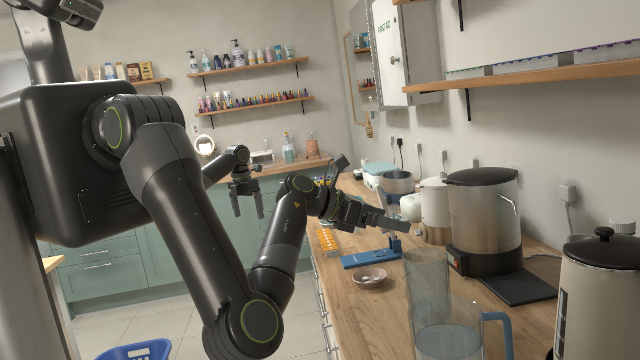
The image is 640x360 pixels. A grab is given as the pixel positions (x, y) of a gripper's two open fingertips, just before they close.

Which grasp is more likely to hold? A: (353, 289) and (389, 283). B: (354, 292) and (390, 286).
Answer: A

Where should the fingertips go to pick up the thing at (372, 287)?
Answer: [[356, 290], [388, 283]]

